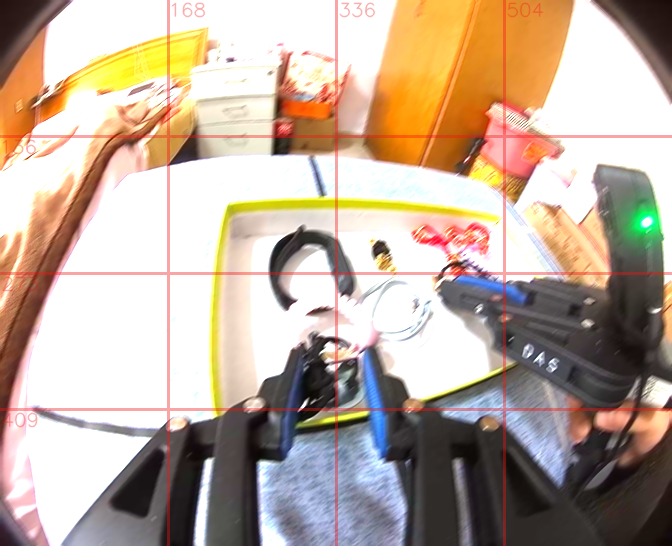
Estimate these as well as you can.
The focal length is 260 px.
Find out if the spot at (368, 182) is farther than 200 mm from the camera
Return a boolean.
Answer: True
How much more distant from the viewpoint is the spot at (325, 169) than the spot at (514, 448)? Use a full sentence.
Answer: Measured from the camera, the spot at (325, 169) sits behind the spot at (514, 448) by 228 mm.
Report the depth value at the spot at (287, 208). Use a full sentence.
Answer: Seen from the camera, the spot at (287, 208) lies at a depth of 187 mm.
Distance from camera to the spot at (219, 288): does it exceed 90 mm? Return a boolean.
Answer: True
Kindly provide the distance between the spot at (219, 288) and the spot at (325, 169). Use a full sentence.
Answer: The Euclidean distance from the spot at (219, 288) to the spot at (325, 169) measures 207 mm.
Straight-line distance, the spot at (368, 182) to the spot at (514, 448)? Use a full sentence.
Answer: The spot at (514, 448) lies at a distance from the spot at (368, 182) of about 279 mm.
